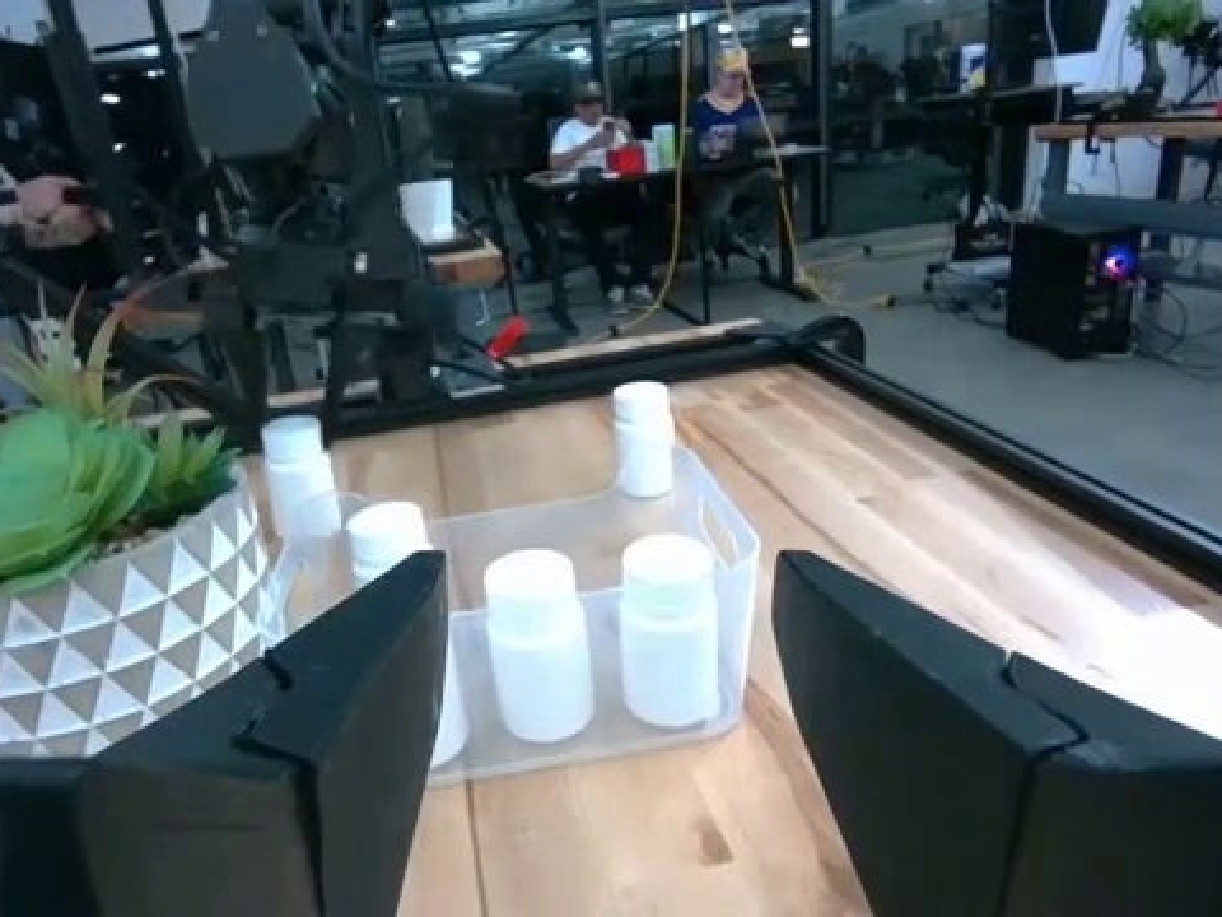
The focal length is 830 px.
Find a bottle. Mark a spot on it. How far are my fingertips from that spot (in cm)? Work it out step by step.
Where the fingertips would meet: pixel (632, 598), depth ≈ 10.9 cm
Bottle: pixel (535, 610), depth ≈ 30.8 cm
Forward = object depth − fingertip depth = 30.8 − 10.9 = 19.9 cm
Right of the fingertips ≈ -1.6 cm
Down from the fingertips ≈ 3.8 cm
Straight-line distance = √(forward² + right² + down²) = √(19.9² + (-1.6)² + 3.8²) = 20.3 cm
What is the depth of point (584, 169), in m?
4.21
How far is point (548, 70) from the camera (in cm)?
421.7
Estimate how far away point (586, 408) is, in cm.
75.4
